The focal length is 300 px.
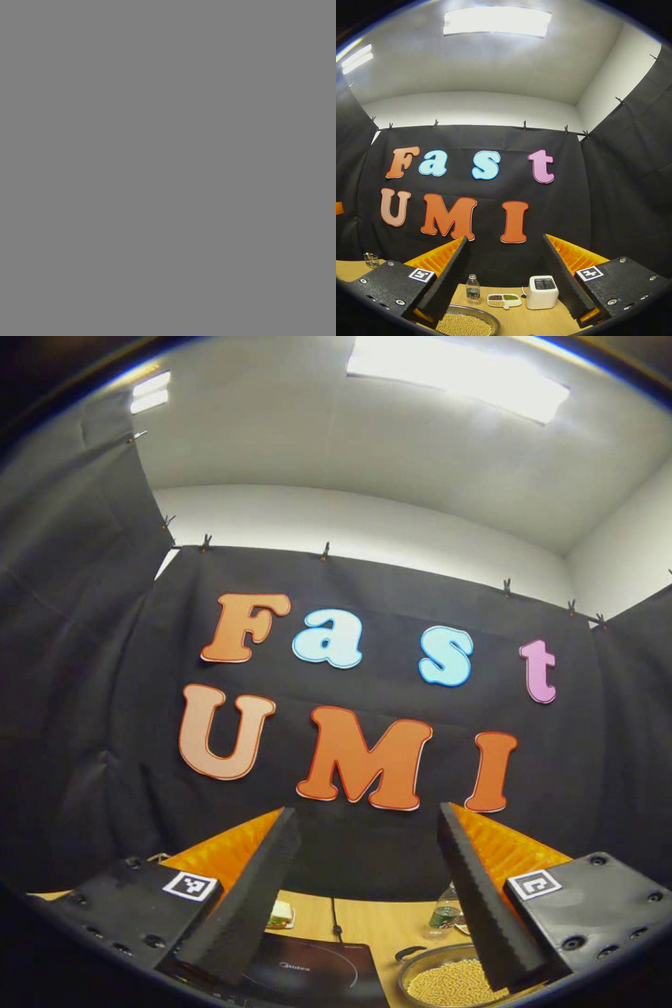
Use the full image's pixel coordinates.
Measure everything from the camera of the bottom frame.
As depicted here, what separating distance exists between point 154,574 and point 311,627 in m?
0.90

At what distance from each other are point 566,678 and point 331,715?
3.051ft

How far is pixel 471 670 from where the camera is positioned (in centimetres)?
94.2

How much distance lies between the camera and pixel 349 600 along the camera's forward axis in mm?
1109

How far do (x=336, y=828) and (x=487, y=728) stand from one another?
1.922 feet

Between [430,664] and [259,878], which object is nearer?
[259,878]

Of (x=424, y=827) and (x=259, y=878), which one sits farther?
(x=424, y=827)

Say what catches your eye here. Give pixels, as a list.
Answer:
- metal pot (450,980)
- black induction cooktop (317,975)

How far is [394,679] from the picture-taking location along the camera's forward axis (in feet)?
3.08

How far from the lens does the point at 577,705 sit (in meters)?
0.85

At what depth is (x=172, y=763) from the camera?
0.89 meters

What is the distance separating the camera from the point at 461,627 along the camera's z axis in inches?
40.62

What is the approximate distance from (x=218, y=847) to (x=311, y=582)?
3.882 feet

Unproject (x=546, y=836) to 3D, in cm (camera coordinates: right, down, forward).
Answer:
(70.3, 64.3, 66.9)

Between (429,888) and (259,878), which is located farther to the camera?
(429,888)

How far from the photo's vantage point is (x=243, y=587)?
117.7cm

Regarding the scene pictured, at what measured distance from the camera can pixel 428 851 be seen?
0.69 m

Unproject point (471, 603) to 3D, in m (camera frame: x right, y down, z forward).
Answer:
(0.551, -0.322, 1.090)
